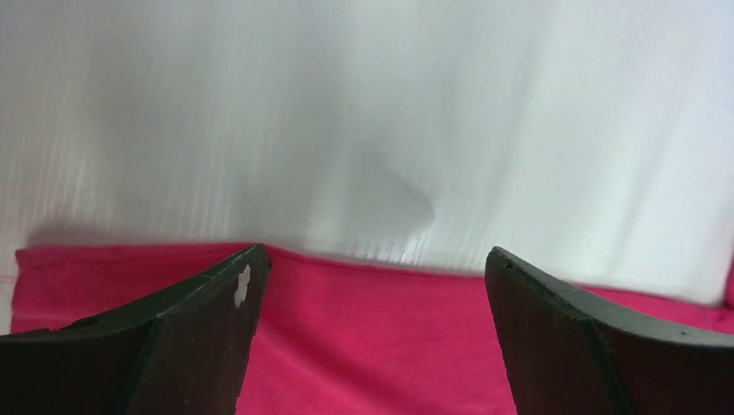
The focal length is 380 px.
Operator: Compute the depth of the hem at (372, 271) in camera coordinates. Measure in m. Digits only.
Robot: 0.171
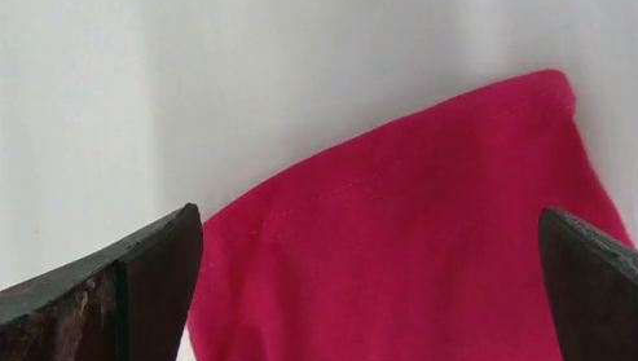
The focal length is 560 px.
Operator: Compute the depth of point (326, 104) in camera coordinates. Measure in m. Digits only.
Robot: 0.192
